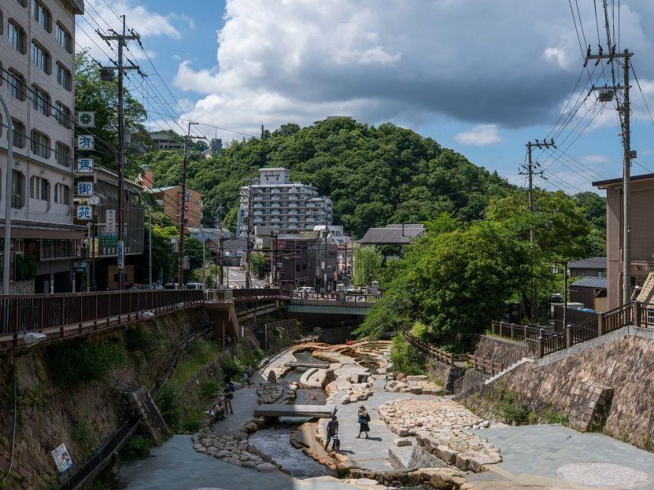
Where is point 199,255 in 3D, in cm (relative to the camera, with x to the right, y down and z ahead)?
(-1367, 119, 6386)

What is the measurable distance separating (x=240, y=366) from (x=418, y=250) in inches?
569

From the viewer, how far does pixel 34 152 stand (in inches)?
1432

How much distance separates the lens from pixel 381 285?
49.1m

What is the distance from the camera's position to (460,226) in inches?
1676

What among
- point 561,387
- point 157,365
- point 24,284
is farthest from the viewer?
point 24,284

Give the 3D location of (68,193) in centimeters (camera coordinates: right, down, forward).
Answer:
(-1840, -359, 4306)

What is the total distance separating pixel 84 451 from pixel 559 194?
49.0 metres

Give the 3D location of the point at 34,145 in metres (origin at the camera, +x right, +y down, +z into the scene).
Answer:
(-17.49, -5.88, 36.32)

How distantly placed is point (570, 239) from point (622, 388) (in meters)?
29.3

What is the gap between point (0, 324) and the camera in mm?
13584

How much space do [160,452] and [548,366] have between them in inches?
614

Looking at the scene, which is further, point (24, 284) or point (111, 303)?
point (24, 284)

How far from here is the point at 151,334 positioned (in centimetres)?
2714

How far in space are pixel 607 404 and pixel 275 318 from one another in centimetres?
4021

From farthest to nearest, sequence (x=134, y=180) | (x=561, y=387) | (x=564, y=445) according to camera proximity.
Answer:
(x=134, y=180) → (x=561, y=387) → (x=564, y=445)

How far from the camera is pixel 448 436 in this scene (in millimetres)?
21036

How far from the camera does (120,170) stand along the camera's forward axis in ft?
89.8

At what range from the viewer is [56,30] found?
130 feet

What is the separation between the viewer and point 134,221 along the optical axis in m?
49.9

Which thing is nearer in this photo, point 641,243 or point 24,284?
point 641,243

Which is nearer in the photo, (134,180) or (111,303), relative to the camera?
(111,303)

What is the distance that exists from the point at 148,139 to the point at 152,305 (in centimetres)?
2703
